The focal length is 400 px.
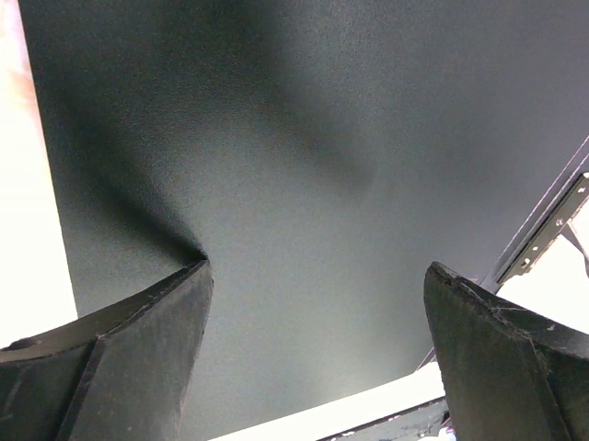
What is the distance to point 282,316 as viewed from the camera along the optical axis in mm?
200

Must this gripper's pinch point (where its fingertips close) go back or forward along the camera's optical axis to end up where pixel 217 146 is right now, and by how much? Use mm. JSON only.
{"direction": "back", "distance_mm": 27}

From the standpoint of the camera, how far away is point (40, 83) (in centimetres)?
9.3

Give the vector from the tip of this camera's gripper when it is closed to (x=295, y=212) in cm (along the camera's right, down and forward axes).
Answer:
(-0.6, -2.2, 0.5)

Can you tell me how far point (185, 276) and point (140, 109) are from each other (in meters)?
0.05

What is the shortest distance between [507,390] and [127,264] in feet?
0.39

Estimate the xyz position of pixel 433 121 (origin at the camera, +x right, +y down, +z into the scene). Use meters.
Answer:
(0.053, -0.038, 0.149)

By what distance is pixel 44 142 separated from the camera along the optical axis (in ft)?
0.34

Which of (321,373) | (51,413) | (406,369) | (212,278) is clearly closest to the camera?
(51,413)

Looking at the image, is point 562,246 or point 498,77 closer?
point 498,77

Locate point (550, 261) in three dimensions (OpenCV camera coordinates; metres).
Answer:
(0.197, 0.032, 0.295)

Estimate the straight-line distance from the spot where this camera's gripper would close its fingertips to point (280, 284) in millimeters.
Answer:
36

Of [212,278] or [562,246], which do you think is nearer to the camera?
[212,278]

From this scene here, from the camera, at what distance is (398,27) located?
0.386 feet

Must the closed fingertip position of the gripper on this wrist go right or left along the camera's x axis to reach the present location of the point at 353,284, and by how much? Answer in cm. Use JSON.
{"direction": "right", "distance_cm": 2.4}

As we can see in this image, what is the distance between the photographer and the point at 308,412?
1.000 ft

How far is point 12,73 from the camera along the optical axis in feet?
0.30

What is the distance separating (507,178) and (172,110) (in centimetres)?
16.6

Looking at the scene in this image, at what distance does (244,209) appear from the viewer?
0.14 m

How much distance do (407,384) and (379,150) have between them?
289 millimetres

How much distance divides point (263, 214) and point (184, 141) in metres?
0.04

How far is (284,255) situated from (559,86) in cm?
13.9

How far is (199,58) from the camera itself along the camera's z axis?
103 mm

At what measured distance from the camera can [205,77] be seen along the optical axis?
4.20 inches

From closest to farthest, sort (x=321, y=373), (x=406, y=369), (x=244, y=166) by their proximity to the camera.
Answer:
(x=244, y=166)
(x=321, y=373)
(x=406, y=369)

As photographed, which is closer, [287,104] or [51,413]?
[51,413]

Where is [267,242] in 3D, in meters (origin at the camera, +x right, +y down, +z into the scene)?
(-0.011, 0.009, 0.159)
